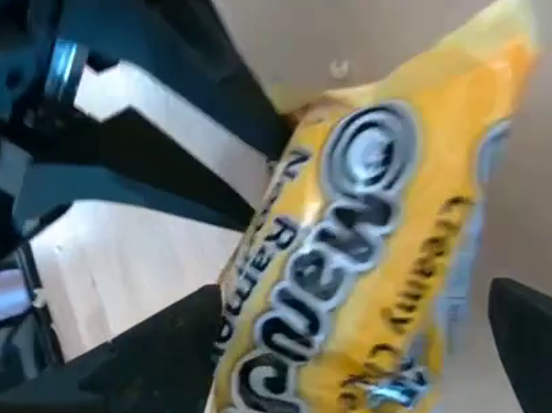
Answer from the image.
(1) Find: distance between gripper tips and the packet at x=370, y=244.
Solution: The fingertips are 0.02 m from the packet at x=370, y=244.
